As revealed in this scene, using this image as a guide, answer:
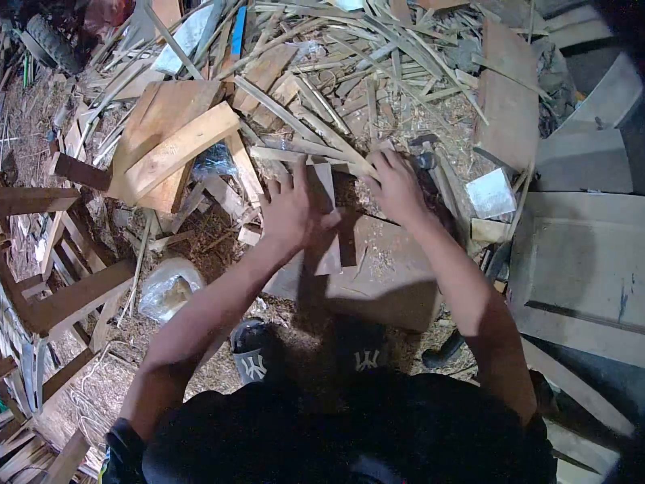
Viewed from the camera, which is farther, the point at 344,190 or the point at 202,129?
the point at 344,190

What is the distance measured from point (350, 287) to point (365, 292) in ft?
0.111

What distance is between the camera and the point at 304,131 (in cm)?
44.3

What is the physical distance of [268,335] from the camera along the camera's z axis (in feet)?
1.662

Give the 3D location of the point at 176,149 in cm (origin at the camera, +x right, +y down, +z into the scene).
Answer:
(-23.9, -15.7, 34.1)

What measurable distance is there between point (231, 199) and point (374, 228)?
0.911ft

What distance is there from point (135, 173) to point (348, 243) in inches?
16.25

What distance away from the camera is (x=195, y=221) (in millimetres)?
452

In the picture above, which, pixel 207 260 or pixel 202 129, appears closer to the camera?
pixel 202 129

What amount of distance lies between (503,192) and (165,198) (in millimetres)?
643

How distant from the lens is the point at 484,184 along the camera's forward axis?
450mm

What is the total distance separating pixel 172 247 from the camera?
1.476 feet

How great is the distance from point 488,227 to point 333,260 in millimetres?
394

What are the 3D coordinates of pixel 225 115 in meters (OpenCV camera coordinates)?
(-0.158, -0.215, 0.354)

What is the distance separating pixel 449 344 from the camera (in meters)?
0.522

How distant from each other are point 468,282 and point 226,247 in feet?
1.416

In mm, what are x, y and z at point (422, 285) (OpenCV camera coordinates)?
(209, 88, 481)

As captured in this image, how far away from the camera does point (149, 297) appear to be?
394 millimetres

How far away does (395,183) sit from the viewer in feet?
1.261

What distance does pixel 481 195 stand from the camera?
1.552ft
